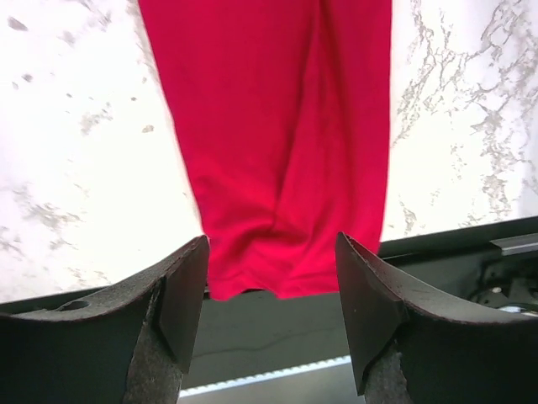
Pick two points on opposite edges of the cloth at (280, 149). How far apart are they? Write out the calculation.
True size ≈ 18.5 cm
Edge pixels: (181, 149), (387, 149)
Apparent size = 387 − 181 = 206 px
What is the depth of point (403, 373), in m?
0.07
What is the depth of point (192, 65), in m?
0.24
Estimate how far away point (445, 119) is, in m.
0.31
